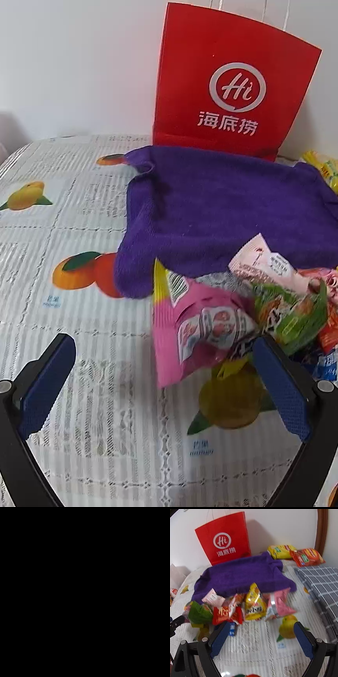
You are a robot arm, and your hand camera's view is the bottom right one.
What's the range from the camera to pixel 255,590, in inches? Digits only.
7.3
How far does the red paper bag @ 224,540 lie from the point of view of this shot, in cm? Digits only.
31.4
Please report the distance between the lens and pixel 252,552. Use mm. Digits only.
499
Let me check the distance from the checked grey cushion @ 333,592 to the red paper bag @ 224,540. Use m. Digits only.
0.477
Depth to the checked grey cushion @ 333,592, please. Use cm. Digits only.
18.7
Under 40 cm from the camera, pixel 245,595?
yes
